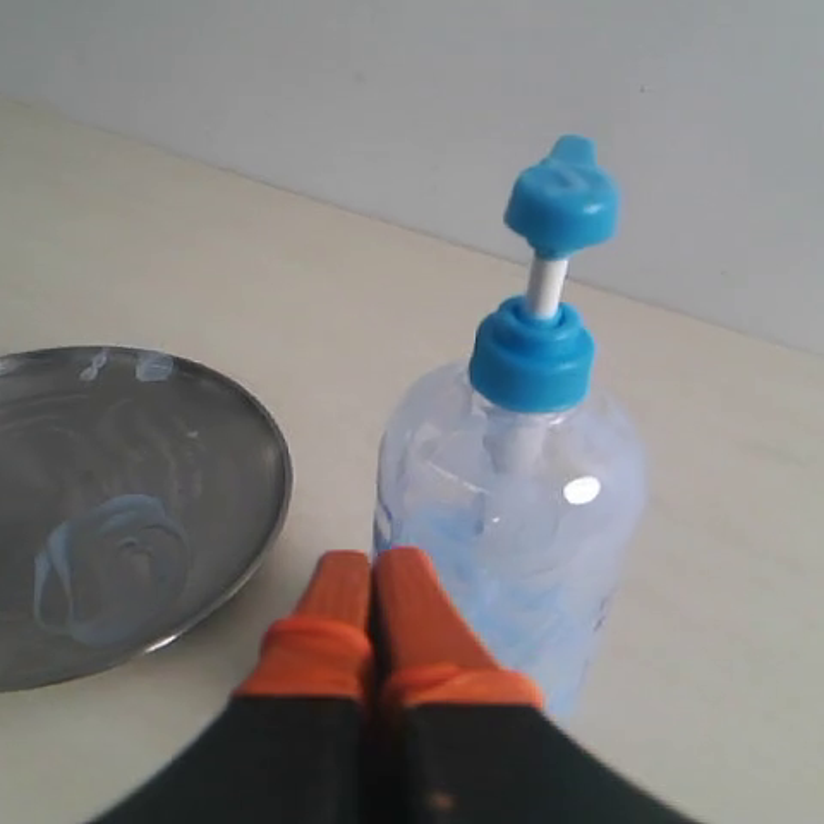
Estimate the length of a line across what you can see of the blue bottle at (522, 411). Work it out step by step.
Physical span ≈ 7.3 cm
Edge pixels: (422, 377), (640, 451)
Span in the image = √((640 - 422)² + (451 - 377)²) = 230 px
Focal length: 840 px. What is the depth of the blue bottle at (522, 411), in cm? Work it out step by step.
Depth = focal length × physical span / span in the image = 840 × 7.3 / 230 = 26.7 cm
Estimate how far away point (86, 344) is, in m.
0.609
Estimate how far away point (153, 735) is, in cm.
37.5
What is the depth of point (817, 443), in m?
0.560
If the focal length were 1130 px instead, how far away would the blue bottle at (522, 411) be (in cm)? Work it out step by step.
Depth = focal length × physical span / span in the image = 1130 × 7.3 / 230 = 35.9 cm
